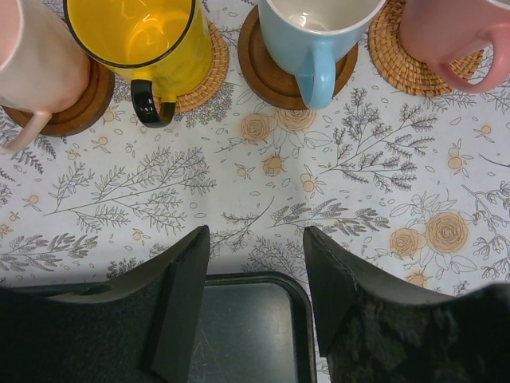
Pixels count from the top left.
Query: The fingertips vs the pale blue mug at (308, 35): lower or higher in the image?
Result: Lower
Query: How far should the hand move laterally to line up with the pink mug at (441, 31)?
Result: Right: 13.4 cm
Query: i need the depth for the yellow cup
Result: 28.0 cm
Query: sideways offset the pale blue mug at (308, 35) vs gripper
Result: Right: 3.1 cm
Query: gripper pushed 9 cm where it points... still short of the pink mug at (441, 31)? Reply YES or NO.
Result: YES
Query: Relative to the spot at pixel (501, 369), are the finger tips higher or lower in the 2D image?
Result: Higher
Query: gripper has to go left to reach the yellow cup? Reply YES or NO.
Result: YES
